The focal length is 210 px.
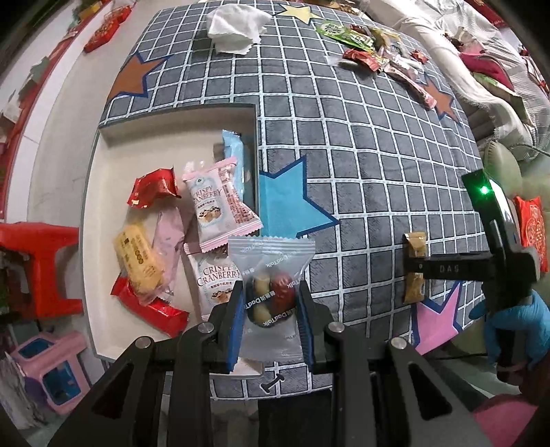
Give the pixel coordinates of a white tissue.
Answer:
(237, 27)

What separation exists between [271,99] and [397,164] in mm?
201

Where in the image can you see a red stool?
(31,261)

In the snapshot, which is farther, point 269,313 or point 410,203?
point 410,203

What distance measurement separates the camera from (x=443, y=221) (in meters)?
0.260

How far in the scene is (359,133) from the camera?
0.254 m

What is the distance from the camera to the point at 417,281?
23.3 cm

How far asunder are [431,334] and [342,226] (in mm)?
248

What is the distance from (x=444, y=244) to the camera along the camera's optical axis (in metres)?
0.256

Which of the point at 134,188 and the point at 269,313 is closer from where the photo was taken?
the point at 269,313

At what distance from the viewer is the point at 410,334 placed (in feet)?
0.781

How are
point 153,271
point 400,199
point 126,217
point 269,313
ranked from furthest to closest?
point 400,199 → point 126,217 → point 153,271 → point 269,313

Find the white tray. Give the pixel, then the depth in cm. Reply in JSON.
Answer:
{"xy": [103, 261], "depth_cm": 20.5}

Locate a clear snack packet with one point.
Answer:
(271, 271)

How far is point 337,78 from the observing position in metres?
0.259

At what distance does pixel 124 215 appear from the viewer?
21.3 centimetres

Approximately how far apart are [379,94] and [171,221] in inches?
14.73

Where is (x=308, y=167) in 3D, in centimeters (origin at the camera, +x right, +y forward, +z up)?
(4.5, 24.1, 8.0)

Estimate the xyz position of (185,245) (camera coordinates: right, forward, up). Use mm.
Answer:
(-88, 206, -11)

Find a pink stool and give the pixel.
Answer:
(52,364)

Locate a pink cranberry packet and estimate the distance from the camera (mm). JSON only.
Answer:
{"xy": [216, 203], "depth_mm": 184}

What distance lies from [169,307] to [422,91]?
0.555 m

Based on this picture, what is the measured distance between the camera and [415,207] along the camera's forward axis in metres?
0.254
